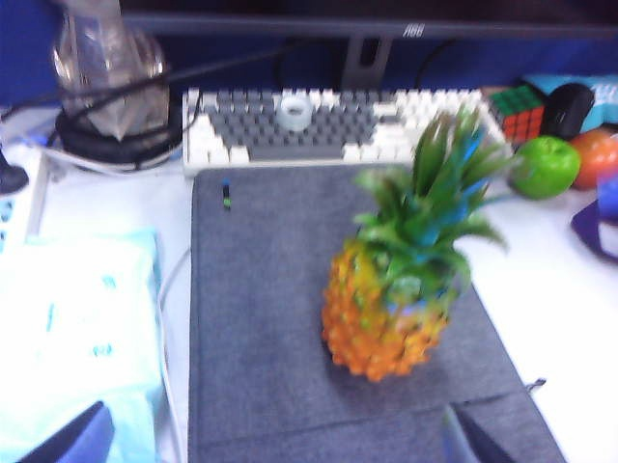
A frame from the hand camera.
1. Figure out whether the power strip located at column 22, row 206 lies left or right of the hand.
Left.
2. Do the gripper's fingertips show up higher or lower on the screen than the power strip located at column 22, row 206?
Lower.
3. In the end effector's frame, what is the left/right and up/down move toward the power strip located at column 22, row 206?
Left by 283 mm, down by 108 mm.
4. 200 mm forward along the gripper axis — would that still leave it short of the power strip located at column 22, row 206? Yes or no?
Yes.
